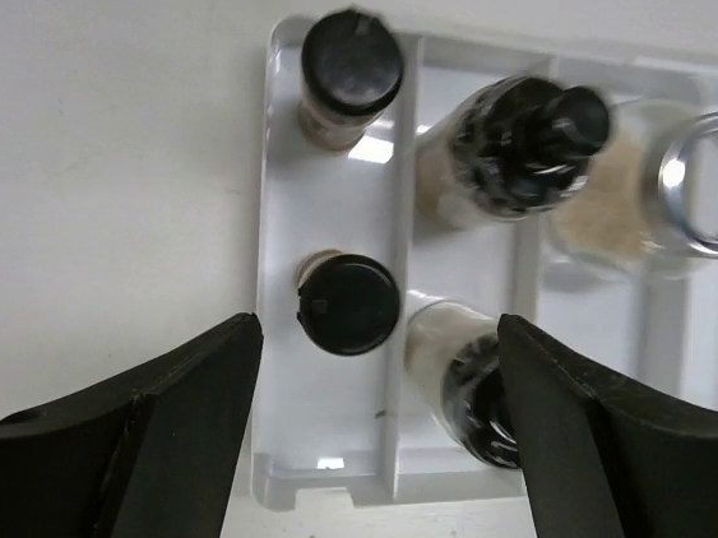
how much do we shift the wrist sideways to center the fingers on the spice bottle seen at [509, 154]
right: 5.0cm
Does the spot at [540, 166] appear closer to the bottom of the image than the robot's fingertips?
no
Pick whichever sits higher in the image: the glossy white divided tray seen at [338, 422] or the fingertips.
the fingertips
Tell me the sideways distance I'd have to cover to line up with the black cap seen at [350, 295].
left: 1.2cm
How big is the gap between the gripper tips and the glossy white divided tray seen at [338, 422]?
17.6cm
